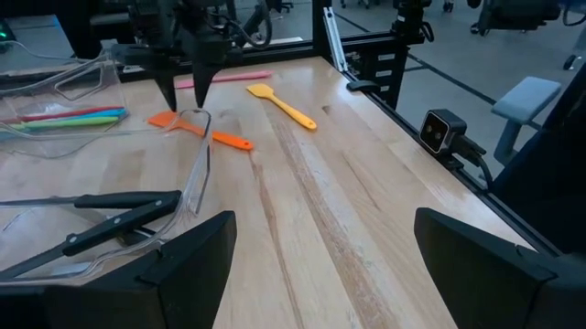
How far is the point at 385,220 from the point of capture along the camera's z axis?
0.989 ft

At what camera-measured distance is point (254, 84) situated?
1.883 ft

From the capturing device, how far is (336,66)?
2.070 feet

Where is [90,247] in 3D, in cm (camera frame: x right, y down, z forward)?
(-18.4, 7.1, 26.3)

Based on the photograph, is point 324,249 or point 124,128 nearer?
point 324,249

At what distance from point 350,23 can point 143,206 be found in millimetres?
4014

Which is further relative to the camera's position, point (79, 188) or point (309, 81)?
point (309, 81)

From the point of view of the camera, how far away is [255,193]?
0.34 meters

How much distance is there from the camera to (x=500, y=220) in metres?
0.29

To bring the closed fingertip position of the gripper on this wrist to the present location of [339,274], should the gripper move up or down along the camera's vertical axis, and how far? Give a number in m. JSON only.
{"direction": "down", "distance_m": 0.073}

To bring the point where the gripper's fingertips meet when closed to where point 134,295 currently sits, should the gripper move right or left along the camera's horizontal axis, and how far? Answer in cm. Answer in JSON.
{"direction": "left", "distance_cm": 3.9}

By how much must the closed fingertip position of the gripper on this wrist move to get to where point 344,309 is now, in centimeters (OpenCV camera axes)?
(2.9, 9.2, 12.3)

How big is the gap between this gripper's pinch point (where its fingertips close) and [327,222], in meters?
0.20

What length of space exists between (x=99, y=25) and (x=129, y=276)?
1.02 metres

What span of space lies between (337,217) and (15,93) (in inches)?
27.01

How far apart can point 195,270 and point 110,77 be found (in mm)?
695

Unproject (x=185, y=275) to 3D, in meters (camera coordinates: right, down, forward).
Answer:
(-0.026, 0.025, 0.070)

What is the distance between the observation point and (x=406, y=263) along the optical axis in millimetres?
261

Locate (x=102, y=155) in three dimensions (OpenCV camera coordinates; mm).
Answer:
(-270, -17, 411)

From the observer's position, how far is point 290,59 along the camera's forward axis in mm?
683

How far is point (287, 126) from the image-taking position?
453 millimetres

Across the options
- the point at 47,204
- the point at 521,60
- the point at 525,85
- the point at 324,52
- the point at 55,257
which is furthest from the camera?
the point at 521,60

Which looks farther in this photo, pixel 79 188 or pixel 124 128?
pixel 124 128

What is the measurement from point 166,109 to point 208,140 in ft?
0.47

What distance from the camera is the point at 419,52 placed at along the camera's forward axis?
3022 mm

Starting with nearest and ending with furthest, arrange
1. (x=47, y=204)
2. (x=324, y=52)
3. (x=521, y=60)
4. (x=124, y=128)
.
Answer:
(x=47, y=204) → (x=124, y=128) → (x=324, y=52) → (x=521, y=60)

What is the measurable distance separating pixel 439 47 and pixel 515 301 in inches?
143.38
